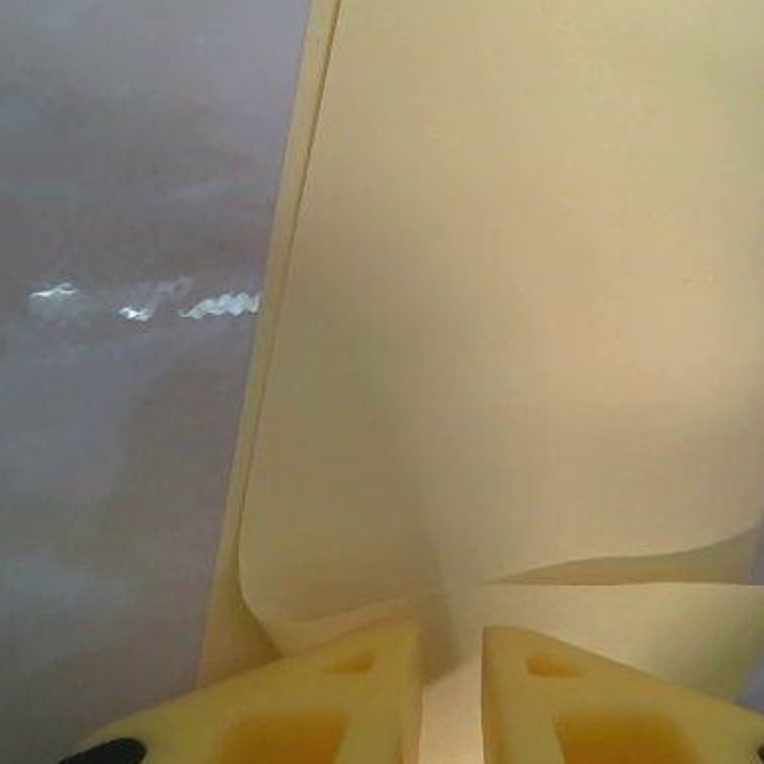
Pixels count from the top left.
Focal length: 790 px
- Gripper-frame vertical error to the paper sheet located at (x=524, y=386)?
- Up 2.7 cm.
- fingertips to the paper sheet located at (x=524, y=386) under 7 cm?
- Yes.
